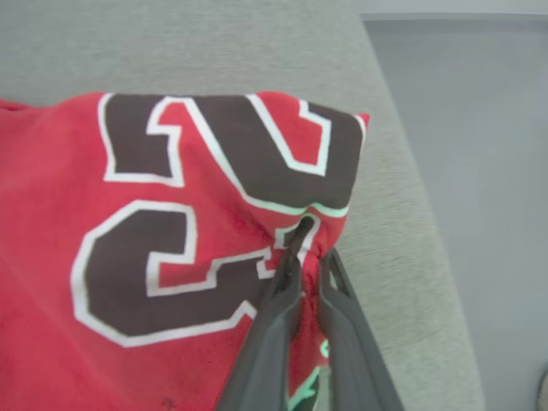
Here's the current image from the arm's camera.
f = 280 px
### Estimate, in the real 3D scene, the distance from point (127, 38) to point (51, 59).
A: 2.8 cm
B: 0.9 cm
C: 1.5 cm
D: 4.9 cm
D

### Estimate, in the real 3D scene, the distance from point (190, 84) to point (107, 49).
A: 6.4 cm
B: 11.8 cm
A

### Estimate, in the real 3D scene, the distance from point (192, 48) to point (66, 92).
A: 8.4 cm
B: 3.0 cm
C: 14.0 cm
D: 5.0 cm
A

### camera to point (190, 84) distance pls
A: 9.9 cm
B: 36.0 cm
C: 18.8 cm
C

### What distance is point (107, 49) from the camera at?
A: 33.2 cm
B: 19.5 cm
B

### Of point (165, 15) and point (66, 92), which sits deeper in the scene?
A: point (66, 92)
B: point (165, 15)
B

